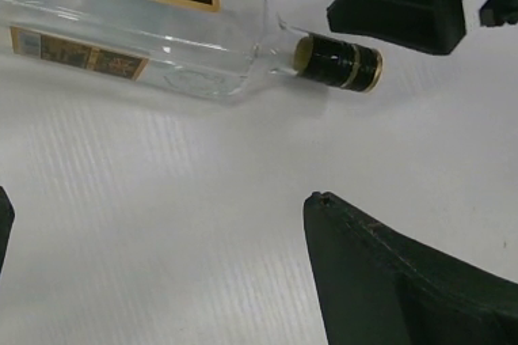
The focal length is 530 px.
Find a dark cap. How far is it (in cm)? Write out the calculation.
Location: (345, 65)
Edges: (295, 53), (380, 74)
Size in pixels = sqrt((380 - 295)^2 + (74 - 53)^2) = 88 px
Real size: about 5.6 cm
Depth = focal length * real size / size in pixels = 530 * 5.6 / 88 = 33.7 cm
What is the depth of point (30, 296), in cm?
29.5
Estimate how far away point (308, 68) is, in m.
0.324
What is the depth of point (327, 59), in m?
0.322
